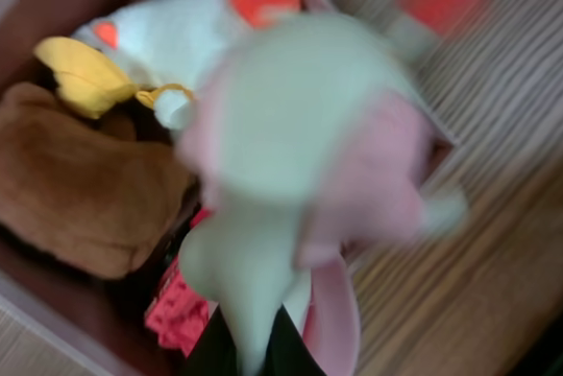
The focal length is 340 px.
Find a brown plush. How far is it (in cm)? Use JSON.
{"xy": [80, 188], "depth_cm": 15.1}
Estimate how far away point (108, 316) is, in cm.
18.5
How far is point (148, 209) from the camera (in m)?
0.169
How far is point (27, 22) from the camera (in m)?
0.159
